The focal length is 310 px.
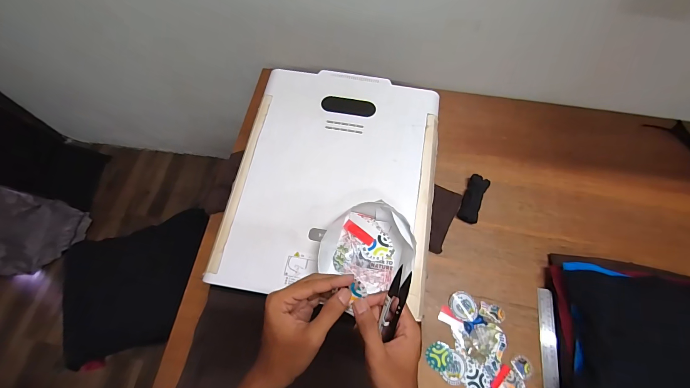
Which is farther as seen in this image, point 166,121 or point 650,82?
point 166,121

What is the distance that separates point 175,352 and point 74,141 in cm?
182.7

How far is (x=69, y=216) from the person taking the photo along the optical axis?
60.62 inches

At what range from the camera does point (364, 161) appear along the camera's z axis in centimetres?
64.2

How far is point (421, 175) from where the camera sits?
2.059 ft

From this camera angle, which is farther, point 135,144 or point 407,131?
point 135,144

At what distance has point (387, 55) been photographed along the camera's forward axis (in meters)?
0.895

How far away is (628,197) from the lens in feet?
2.579

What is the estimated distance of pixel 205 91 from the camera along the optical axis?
1779 millimetres

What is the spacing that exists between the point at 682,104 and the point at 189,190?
6.661 feet

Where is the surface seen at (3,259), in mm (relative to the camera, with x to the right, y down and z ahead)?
(-1529, 292, 1367)

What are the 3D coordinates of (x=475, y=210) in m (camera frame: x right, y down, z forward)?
(0.325, 0.041, 0.762)

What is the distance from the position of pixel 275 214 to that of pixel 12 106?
1.906 meters

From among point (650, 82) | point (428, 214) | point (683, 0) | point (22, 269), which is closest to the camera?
point (428, 214)

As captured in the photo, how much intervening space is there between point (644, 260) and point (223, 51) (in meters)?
2.023

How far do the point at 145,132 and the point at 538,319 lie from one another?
6.792ft

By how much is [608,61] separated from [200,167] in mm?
1857

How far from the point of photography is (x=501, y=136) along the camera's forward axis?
0.885 meters

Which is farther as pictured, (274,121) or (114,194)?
(114,194)

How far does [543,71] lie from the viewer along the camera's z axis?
0.924 m

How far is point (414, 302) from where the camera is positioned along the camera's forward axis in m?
0.546

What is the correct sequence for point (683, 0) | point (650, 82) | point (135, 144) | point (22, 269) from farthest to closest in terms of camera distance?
point (135, 144) > point (22, 269) > point (650, 82) > point (683, 0)

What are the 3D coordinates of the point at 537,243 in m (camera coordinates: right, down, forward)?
(0.466, 0.120, 0.740)
